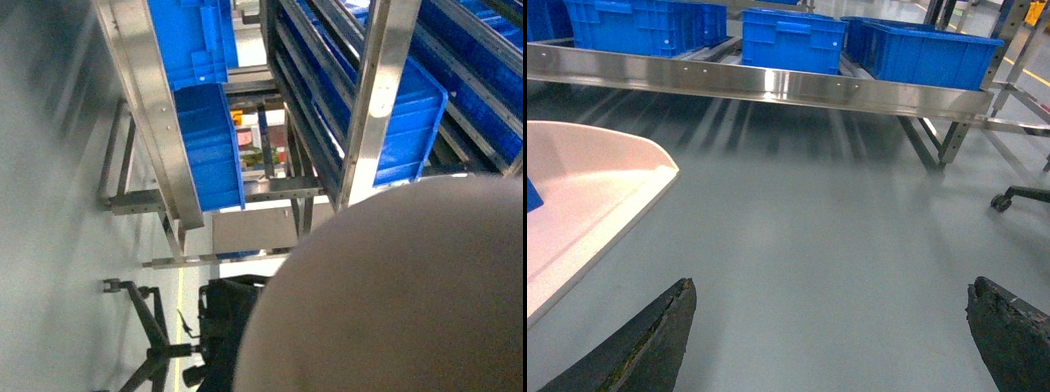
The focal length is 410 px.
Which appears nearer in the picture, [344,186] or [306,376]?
[306,376]

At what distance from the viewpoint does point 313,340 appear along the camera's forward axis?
3.07 inches

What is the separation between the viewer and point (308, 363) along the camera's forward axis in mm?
77

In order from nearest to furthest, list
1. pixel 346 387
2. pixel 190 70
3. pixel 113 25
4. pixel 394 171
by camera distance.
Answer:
pixel 346 387
pixel 113 25
pixel 190 70
pixel 394 171

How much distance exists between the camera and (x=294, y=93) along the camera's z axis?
72.63 inches

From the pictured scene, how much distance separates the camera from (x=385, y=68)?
94.8 centimetres

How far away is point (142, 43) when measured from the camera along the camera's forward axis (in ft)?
2.864

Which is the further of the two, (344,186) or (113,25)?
(344,186)

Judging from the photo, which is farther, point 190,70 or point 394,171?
point 394,171

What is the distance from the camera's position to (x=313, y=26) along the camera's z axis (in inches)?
61.89

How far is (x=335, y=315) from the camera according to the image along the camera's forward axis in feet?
0.254

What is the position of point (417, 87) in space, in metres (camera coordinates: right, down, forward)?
(0.407, -0.287, 1.080)

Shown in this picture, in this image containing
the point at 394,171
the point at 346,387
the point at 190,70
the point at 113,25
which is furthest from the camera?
the point at 394,171

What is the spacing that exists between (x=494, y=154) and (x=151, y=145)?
98.3cm

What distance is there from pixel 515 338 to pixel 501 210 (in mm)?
25

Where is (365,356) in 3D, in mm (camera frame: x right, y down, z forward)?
(18, 28, 71)

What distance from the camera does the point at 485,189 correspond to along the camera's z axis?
3.30 inches

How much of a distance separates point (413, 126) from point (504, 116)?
247 mm

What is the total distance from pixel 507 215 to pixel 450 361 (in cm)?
3.1

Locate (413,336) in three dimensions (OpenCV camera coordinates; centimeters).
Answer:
(2.6, 2.4, 7.0)

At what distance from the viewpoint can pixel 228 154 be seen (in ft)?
4.013

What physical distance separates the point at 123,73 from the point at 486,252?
0.955 meters

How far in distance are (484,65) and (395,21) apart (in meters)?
0.507
